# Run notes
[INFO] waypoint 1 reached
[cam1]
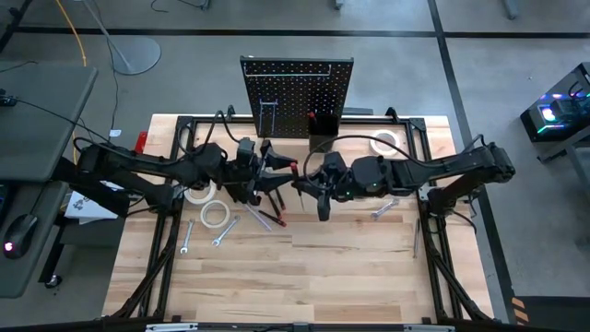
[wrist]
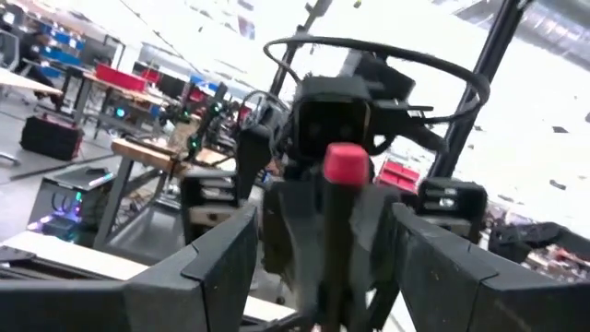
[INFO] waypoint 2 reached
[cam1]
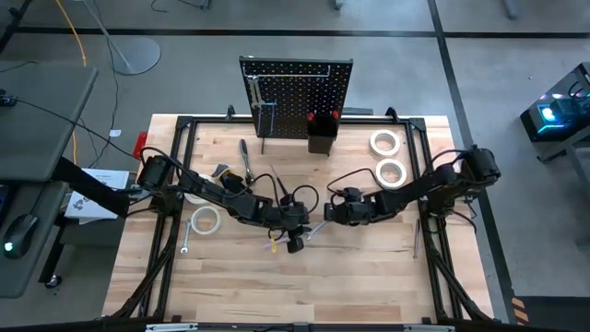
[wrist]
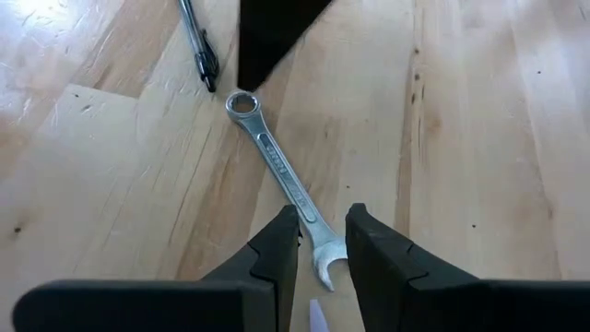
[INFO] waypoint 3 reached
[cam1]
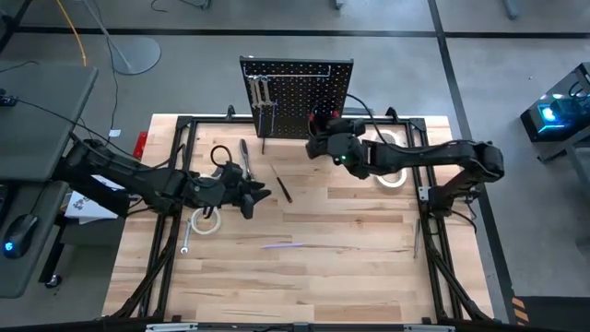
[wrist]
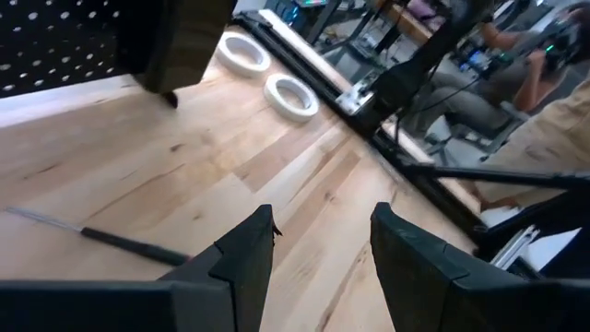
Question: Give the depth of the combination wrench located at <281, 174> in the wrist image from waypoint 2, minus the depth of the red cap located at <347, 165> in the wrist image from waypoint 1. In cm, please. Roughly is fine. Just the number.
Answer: 7

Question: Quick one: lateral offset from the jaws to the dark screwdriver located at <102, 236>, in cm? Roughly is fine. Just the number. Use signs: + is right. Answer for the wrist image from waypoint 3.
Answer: -20

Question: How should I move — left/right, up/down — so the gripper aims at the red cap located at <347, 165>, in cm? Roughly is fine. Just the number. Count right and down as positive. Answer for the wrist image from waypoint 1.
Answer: (+1, -2)

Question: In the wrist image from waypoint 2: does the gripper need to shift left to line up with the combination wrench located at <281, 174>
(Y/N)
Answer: Y

